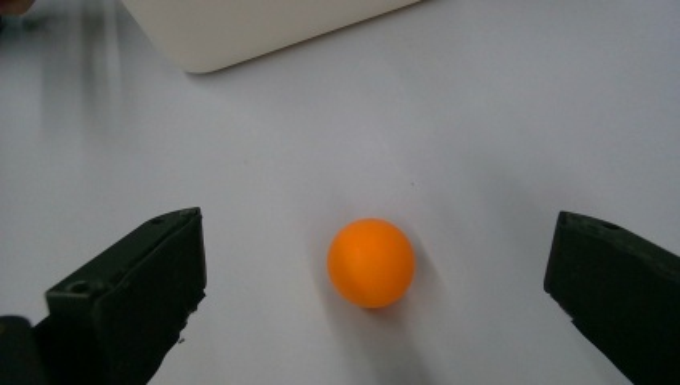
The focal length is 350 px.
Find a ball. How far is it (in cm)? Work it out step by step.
Location: (369, 262)
Edge pixels: (370, 218), (370, 308)
Apparent size = 308 - 218 = 90 px
Physical size ~ 4.0 cm
Depth = focal length * physical size / apparent size = 350 * 4.0 / 90 = 15.6 cm
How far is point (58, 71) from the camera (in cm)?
29.6
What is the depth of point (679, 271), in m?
0.064
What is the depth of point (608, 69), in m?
0.219
